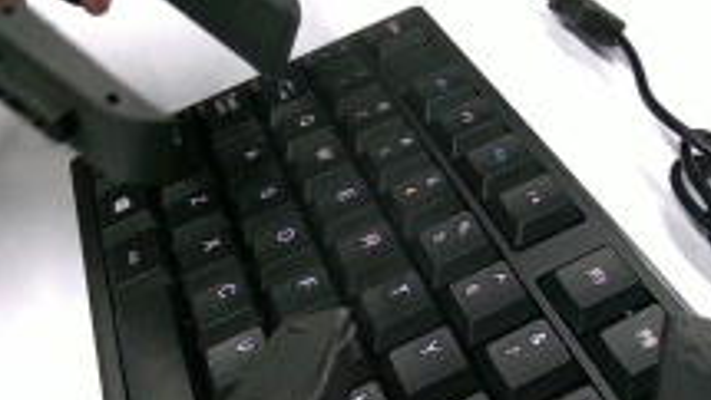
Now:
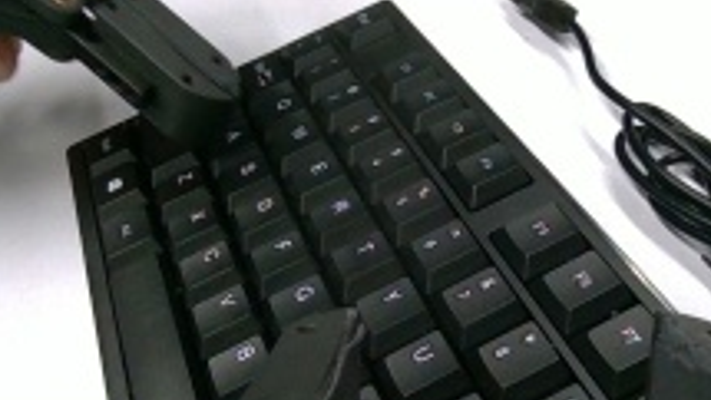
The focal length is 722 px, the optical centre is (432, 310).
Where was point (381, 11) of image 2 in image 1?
[412, 19]
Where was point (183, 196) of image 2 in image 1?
[197, 219]
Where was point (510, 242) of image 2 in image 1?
[562, 289]
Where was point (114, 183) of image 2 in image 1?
[122, 201]
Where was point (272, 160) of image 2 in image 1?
[295, 182]
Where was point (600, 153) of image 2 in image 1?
[657, 189]
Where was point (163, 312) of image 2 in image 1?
[174, 352]
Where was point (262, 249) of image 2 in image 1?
[284, 284]
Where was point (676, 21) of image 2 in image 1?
out of view
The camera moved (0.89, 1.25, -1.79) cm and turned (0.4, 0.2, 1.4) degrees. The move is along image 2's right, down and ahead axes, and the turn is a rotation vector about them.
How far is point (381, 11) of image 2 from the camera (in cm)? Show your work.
Match in image 1: (412, 19)
Lens distortion: small
Corrected for the turn = (412, 19) rotated by (-0.4, -0.2, -1.4) degrees = (403, 25)
Disparity in x = 403 - 381 = 22 px
Pixels from centre = 403 - 432 = -29 px
Depth = (focal length · move right - pixels from centre · move ahead) / disparity = (722 · 0.89 - (-29) · (-1.79)) / 22 = (642.58 - 51.91) / 22 = 590.67 / 22 = 26.8 cm
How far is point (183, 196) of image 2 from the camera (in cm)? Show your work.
Match in image 1: (197, 219)
Lens distortion: small
Corrected for the turn = (197, 219) rotated by (-0.4, -0.2, -1.4) degrees = (192, 230)
Disparity in y = 230 - 196 = 34 px
Pixels from centre = 230 - 310 = -80 px
Depth = (focal length · move down - pixels from centre · move ahead) / disparity = (722 · 1.25 - (-80) · (-1.79)) / 34 = (902.5 - 143.2) / 34 = 759.3 / 34 = 22.3 cm
